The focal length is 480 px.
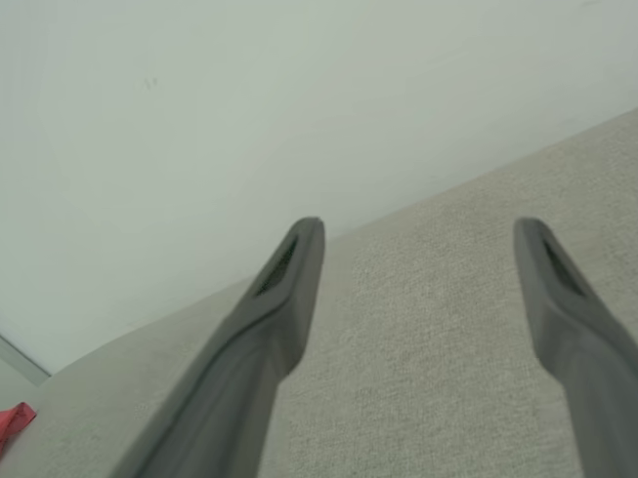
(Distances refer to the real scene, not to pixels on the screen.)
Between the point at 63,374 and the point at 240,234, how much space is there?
0.299 meters

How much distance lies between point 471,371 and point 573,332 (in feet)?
0.684

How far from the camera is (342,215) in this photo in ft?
2.433

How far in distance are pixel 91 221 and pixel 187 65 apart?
0.341 meters

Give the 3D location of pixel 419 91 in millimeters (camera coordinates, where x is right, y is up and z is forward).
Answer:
(131, 196, 608)

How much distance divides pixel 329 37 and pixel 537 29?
26.1 cm

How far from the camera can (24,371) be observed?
1.117m

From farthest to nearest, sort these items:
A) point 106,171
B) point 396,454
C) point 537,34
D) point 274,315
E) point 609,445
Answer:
point 106,171, point 537,34, point 396,454, point 274,315, point 609,445

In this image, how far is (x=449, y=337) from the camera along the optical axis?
0.976 feet

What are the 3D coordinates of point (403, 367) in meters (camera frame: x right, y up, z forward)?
(0.053, -0.081, 0.303)

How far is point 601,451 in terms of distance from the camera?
6.3 cm

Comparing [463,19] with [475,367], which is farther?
[463,19]

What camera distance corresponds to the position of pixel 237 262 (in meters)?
0.841

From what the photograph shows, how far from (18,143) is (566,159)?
0.797m

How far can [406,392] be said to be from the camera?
0.286m

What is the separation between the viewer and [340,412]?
309 millimetres

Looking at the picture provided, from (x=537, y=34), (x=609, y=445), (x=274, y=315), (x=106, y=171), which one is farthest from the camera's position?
(x=106, y=171)

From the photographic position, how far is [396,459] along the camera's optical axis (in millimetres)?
257

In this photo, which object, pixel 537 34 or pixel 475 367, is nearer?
pixel 475 367

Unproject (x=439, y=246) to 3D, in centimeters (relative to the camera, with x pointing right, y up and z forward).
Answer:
(10.0, -0.6, 39.2)

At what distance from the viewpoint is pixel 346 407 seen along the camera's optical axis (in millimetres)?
308

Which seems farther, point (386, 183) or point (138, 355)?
point (386, 183)

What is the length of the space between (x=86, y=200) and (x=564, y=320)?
869mm
